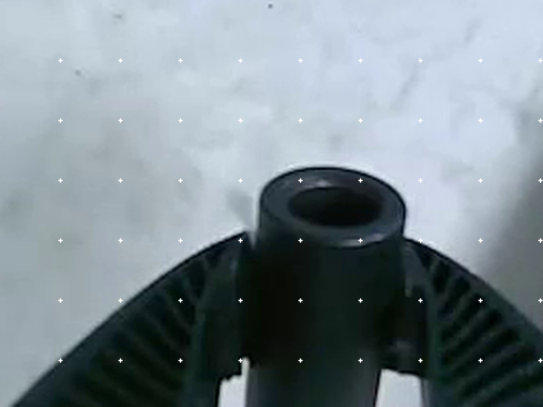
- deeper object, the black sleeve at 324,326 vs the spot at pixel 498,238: spot at pixel 498,238
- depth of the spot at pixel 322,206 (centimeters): 13.4
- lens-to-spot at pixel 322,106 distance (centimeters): 23.7
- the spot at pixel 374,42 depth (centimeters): 24.9
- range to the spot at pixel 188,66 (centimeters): 23.4
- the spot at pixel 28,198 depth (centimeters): 21.2
